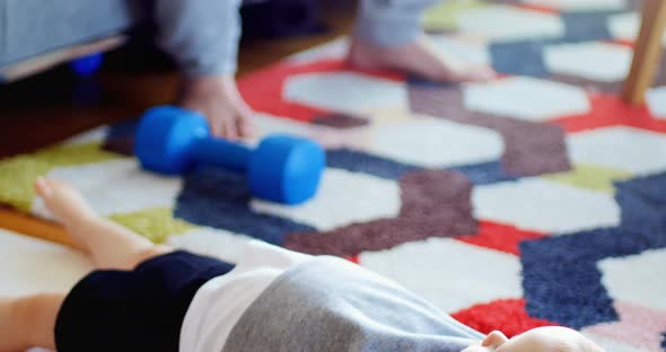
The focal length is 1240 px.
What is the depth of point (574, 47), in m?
1.644
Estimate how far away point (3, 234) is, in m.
1.094
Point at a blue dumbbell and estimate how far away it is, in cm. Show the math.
Location: (198, 147)
Edges: (137, 131), (320, 176)
Apparent size = √((320 − 137)² + (176 − 131)²) = 188 px
Real size ≈ 18.0 cm
Distance = focal length × real size ÷ apparent size = 1240 × 18.0 ÷ 188 = 118.7 cm
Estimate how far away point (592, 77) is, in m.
1.521
